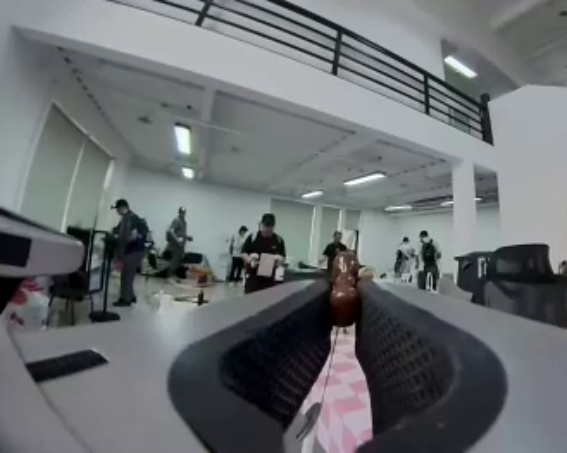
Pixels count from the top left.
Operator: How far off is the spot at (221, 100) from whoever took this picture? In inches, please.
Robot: approximately 116.4in
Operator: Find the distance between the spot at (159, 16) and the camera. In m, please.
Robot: approximately 1.844m
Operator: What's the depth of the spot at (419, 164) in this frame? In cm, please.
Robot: approximately 428.7cm
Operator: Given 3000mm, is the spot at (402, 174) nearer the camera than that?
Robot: no
